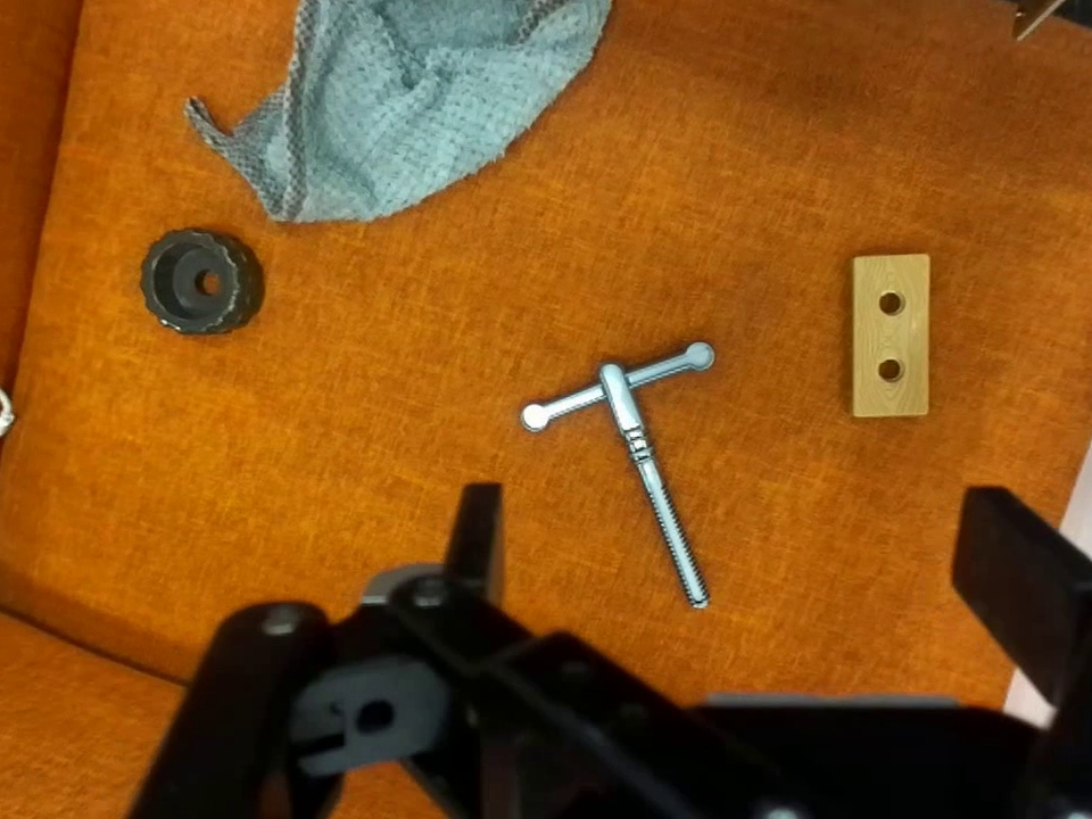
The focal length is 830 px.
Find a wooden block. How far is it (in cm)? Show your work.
Position in the image: (891, 337)
Endpoints: (890, 255), (890, 416)
Apparent span = 416 - 255 = 161 px
Real span ≈ 8.8 cm
Distance = focal length · real span / apparent span = 830 · 8.8 / 161 = 45.4 cm
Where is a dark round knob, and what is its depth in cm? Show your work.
Position in the image: (182, 278)
Endpoints: (201, 230), (201, 334)
Apparent span = 334 - 230 = 104 px
Real span ≈ 6.0 cm
Distance = focal length · real span / apparent span = 830 · 6.0 / 104 = 47.9 cm
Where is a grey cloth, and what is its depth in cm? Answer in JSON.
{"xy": [420, 115], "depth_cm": 45.6}
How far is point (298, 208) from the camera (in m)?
0.47
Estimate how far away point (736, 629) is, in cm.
49.7
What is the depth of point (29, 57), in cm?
50.0
